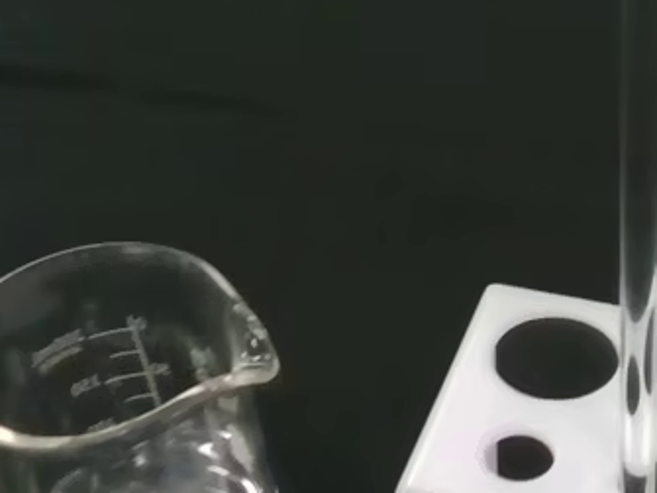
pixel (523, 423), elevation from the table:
0.088 m.
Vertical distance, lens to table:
0.289 m.
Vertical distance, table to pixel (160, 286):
0.088 m.
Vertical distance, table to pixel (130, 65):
0.000 m.
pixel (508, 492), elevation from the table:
0.088 m.
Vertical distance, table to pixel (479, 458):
0.088 m.
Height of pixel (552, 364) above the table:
0.080 m.
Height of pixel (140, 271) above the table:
0.092 m.
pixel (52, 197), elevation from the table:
0.000 m.
